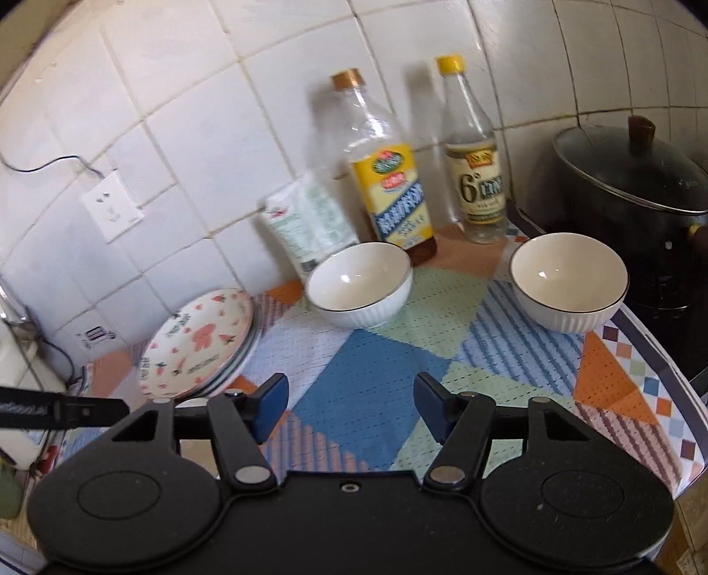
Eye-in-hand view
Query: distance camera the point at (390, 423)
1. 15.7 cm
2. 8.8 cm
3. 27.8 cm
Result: 3
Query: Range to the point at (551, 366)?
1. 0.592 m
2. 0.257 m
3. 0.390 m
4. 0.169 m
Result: 2
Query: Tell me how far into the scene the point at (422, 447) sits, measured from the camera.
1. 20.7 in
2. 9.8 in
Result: 2
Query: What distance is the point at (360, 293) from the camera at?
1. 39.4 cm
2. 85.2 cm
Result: 1
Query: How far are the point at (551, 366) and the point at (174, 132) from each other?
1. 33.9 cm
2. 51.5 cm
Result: 2
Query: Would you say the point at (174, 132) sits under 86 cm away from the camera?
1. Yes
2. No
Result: 1
